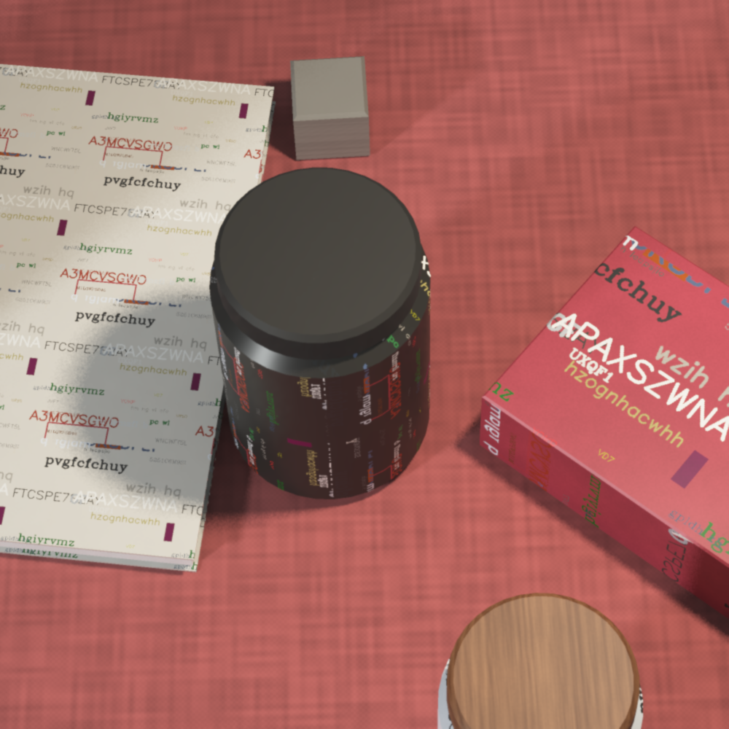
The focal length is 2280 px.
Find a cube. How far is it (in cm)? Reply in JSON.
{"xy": [330, 108], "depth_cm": 88.9}
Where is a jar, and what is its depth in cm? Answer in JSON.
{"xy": [323, 332], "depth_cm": 73.8}
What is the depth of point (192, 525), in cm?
82.2
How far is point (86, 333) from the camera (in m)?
0.863
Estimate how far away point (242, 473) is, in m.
0.845
